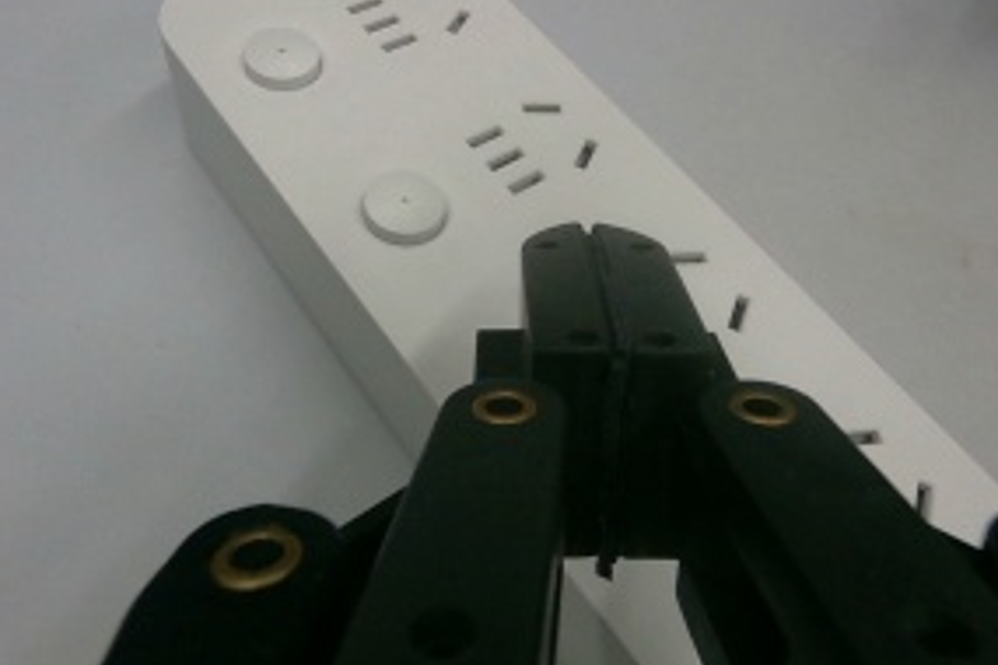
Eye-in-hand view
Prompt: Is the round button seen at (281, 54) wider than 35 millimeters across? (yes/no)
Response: no

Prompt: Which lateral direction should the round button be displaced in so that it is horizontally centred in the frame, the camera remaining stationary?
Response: right

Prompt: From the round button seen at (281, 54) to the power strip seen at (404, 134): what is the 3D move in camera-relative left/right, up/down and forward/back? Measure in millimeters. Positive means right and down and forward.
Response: [+24, +16, -3]

